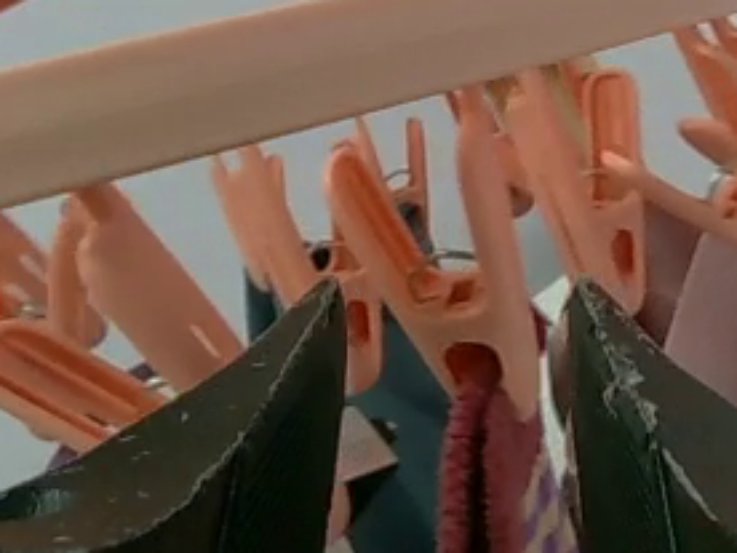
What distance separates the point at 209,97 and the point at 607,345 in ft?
0.21

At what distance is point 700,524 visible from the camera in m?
0.07

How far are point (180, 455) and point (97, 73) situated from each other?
67mm

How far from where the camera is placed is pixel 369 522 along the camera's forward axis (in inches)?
13.11

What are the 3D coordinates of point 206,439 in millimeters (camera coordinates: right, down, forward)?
(-13, 14, 93)

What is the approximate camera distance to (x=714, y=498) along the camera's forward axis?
0.07m

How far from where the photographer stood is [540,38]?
6.28 inches

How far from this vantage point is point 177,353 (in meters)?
0.18

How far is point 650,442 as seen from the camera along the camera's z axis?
90 millimetres

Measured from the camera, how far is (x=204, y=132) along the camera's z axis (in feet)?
0.46

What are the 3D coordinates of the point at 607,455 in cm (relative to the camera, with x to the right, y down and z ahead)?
(2.2, 1.6, 9.8)

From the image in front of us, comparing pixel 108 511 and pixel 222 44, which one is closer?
pixel 108 511

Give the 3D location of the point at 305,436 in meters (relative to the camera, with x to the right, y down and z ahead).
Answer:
(-0.006, 0.015, 0.102)

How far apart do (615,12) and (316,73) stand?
0.06m

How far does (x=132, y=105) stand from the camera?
139mm

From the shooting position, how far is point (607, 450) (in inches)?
3.84

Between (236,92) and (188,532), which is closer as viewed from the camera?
(188,532)

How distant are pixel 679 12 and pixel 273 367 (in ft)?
0.35

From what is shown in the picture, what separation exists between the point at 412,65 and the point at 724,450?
82 mm

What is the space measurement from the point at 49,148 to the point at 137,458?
2.43 inches
